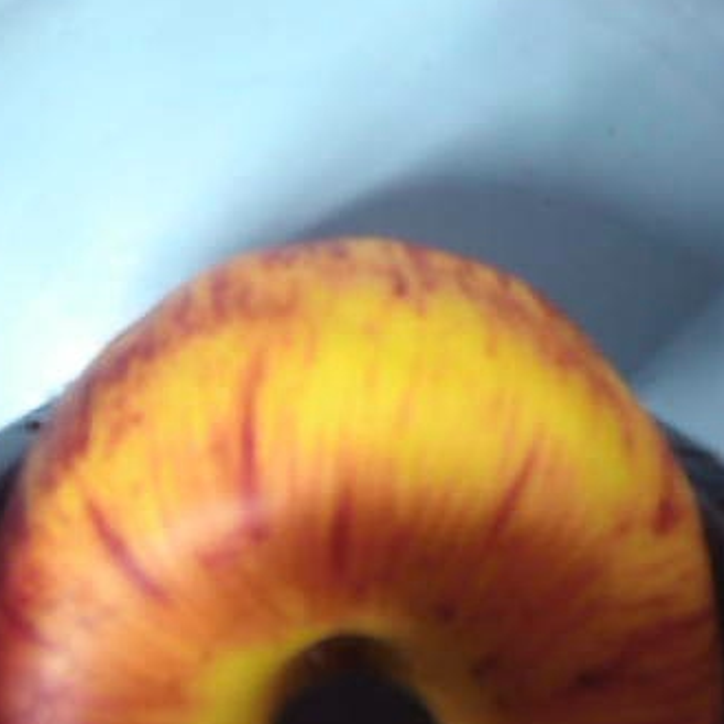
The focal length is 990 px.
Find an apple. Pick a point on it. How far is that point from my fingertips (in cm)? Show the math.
Where the fingertips would meet: at (337, 416), depth ≈ 13.4 cm
Apple: at (357, 454), depth ≈ 7.1 cm
Forward = object depth − fingertip depth = 7.1 − 13.4 = -6.3 cm
Right of the fingertips ≈ 0.1 cm
Down from the fingertips ≈ -0.9 cm
Straight-line distance = √(forward² + right² + down²) = √((-6.3)² + 0.1² + (-0.9)²) = 6.4 cm
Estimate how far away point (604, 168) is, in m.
0.132
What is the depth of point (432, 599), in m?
0.072
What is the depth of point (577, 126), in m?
0.132
